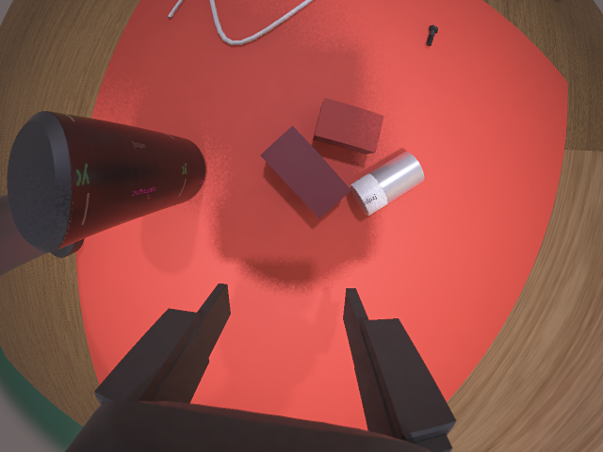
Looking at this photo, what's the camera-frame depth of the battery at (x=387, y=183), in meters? Approximately 0.16 m.
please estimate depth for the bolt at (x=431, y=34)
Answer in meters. About 0.15 m.
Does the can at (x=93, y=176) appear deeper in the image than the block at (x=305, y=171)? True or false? false
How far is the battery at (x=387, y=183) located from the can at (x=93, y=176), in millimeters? Estimated: 161 mm.
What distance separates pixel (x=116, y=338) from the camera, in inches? The camera is 9 in from pixel (x=116, y=338).
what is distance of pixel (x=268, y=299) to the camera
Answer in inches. It's roughly 8 in from the lens.
